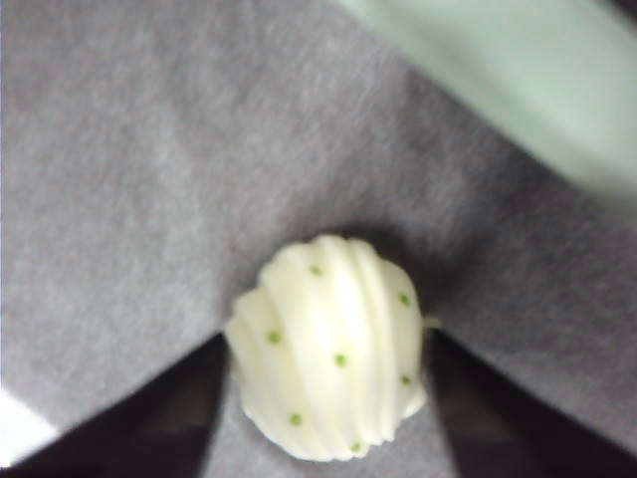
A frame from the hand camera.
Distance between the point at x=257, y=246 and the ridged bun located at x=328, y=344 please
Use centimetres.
I'd say 4.1 cm.
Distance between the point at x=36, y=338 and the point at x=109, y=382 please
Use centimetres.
I'd say 2.7 cm.
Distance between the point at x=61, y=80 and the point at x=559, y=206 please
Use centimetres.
I'd say 14.4 cm.
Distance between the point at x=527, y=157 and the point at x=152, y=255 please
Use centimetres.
I'd say 11.0 cm.
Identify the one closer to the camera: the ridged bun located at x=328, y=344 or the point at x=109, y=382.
The nearer one is the ridged bun located at x=328, y=344.
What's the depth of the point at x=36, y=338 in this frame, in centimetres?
The depth is 14.0 cm.
